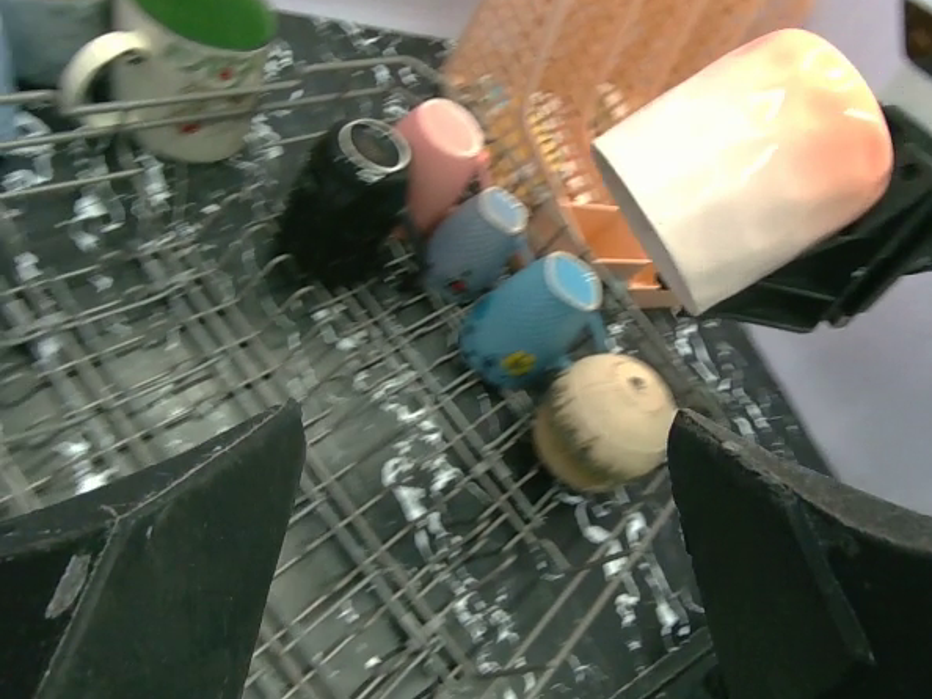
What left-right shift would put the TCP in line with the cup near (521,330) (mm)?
right by 24

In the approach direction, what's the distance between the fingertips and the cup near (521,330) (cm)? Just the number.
23.2

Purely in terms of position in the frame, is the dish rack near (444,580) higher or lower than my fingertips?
lower

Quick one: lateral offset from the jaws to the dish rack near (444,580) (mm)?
left by 30

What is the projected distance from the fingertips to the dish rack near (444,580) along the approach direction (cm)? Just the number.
6.5

